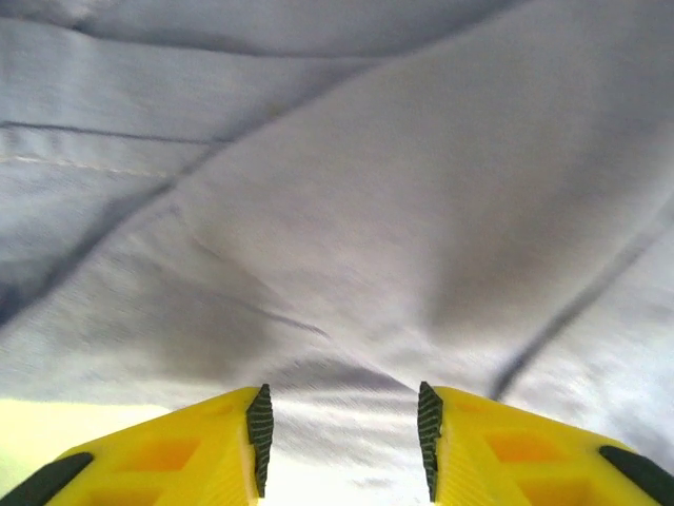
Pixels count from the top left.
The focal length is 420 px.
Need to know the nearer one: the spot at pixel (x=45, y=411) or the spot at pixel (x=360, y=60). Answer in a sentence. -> That's the spot at pixel (x=360, y=60).
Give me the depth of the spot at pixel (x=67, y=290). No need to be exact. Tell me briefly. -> Roughly 10 centimetres from the viewpoint.
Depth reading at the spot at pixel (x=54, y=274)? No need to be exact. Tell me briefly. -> 9 centimetres from the camera.
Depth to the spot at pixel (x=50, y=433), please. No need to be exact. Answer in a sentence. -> It's roughly 13 centimetres from the lens.
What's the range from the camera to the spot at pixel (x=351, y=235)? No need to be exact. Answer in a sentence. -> The depth is 9 centimetres.
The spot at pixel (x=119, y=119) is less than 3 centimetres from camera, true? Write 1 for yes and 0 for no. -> 0
